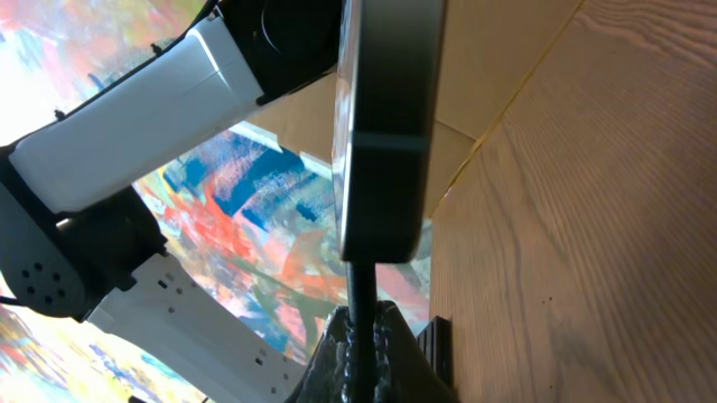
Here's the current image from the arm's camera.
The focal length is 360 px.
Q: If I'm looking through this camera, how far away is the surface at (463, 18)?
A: Around 63.3 cm.
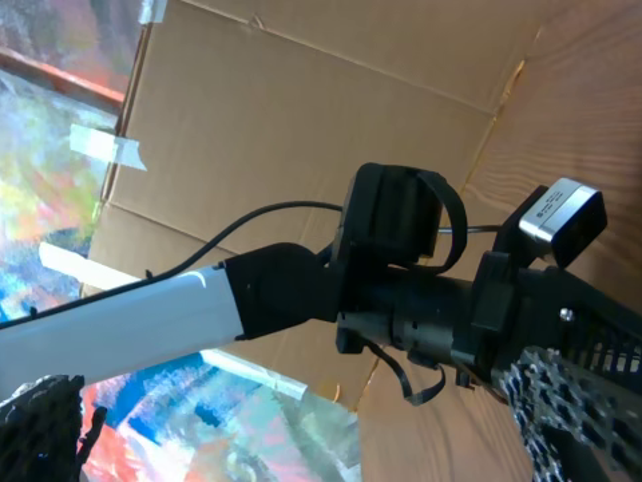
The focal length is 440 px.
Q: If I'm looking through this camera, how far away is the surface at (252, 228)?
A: Around 79.4 cm.
